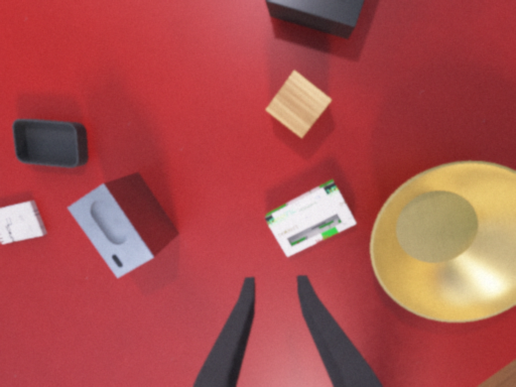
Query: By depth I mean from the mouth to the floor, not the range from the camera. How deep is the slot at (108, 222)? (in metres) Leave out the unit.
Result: 0.003
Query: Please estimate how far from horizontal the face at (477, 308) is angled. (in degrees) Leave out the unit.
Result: 67
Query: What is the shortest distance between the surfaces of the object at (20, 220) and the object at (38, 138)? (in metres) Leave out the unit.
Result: 0.041
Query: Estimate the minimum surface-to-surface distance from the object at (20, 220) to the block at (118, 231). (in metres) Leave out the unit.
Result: 0.081
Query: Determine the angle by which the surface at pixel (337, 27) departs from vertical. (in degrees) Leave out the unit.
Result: 0
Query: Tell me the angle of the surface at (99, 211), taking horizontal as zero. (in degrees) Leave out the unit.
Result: 1
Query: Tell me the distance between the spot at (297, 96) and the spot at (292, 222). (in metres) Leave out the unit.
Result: 0.106
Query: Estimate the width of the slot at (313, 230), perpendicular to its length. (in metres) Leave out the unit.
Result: 0.010
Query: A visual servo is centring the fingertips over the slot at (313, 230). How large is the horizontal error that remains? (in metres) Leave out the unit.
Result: 0.026
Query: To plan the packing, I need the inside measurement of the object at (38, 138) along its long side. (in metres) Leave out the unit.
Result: 0.061
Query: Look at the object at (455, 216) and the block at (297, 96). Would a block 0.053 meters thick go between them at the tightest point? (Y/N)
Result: Y.
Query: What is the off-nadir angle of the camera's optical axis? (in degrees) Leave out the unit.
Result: 15
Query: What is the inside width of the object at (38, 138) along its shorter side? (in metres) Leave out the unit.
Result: 0.038
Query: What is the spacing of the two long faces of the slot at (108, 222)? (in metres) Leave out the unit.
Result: 0.020
